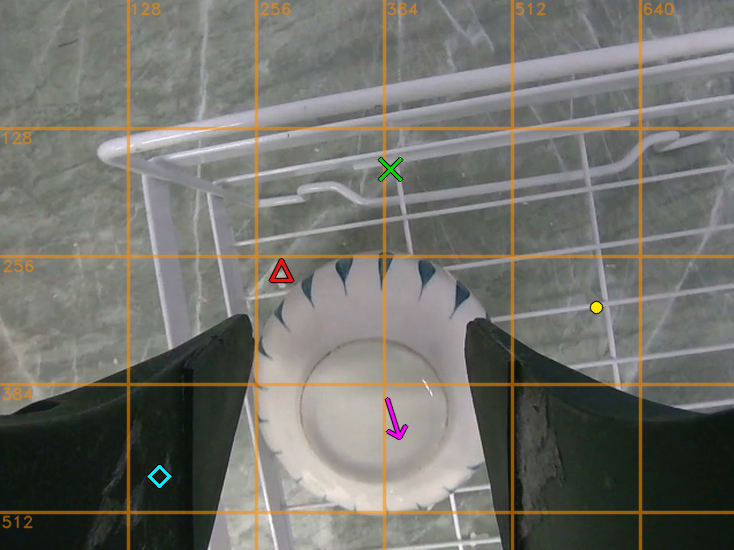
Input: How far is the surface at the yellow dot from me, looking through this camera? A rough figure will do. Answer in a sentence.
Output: The surface at the yellow dot appears at a camera distance of 0.25 metres.
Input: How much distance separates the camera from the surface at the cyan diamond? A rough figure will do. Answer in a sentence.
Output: The estimated depth of the surface at the cyan diamond from the camera is 0.08 metres.
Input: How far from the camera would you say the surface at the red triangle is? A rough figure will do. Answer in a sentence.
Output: Judging by eye, the surface at the red triangle is 0.26 metres from the camera.
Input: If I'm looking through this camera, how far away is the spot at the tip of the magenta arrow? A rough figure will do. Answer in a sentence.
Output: The spot at the tip of the magenta arrow is at a depth of 0.16 metres.
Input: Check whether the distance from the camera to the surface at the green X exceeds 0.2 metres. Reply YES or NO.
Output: YES
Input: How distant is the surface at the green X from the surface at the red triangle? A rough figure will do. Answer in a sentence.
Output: The surface at the red triangle and the surface at the green X are 0.09 metres apart.
